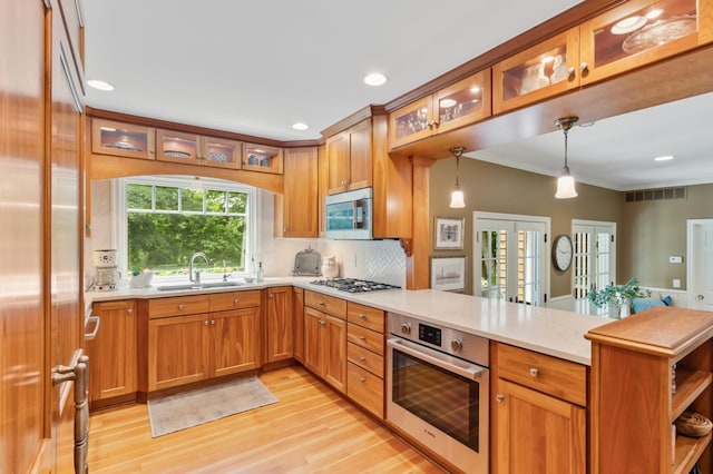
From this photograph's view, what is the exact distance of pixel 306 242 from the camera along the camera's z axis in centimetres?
449

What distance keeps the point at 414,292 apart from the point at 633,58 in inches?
84.2

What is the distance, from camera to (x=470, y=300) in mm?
2631

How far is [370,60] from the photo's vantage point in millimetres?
2141

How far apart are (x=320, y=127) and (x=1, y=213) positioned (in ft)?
10.4

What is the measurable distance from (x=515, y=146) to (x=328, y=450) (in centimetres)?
322

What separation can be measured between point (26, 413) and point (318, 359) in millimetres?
2825

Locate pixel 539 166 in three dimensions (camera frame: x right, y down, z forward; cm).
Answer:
(232, -89, 436)

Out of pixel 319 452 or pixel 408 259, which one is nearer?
pixel 319 452

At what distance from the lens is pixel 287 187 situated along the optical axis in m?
3.94

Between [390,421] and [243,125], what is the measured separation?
2.90m

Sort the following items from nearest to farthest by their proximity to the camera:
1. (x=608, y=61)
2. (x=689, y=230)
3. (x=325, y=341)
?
1. (x=608, y=61)
2. (x=325, y=341)
3. (x=689, y=230)

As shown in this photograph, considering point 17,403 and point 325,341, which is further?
point 325,341

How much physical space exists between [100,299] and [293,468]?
199cm

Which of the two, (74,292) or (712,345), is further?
(712,345)

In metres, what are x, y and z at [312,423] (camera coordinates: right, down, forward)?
(-0.34, 1.42, 2.63)

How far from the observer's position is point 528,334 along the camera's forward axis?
1.73 meters

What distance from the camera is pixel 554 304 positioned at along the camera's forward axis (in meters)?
4.68

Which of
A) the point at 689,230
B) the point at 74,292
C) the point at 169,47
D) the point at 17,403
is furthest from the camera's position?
the point at 689,230

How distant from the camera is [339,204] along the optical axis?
340 cm

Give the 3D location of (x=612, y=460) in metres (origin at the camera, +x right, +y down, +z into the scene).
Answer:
(0.95, 0.83, 1.28)

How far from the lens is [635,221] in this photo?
20.2ft

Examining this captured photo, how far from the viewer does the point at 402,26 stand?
180 centimetres
